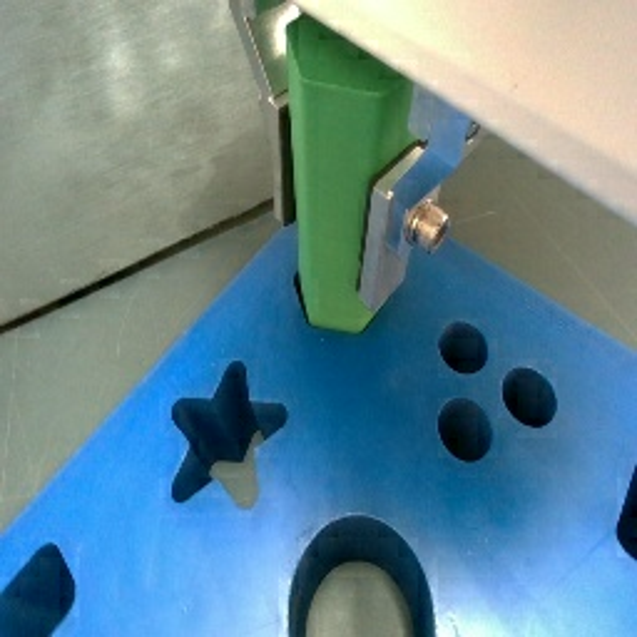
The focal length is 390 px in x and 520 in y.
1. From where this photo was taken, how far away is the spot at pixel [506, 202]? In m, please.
Roughly 0.257m
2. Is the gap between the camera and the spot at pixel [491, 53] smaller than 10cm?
Yes
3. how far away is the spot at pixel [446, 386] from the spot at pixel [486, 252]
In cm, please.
Roughly 11.7cm
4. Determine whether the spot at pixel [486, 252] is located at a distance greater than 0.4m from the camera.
No
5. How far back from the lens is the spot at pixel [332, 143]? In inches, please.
Roughly 4.2in
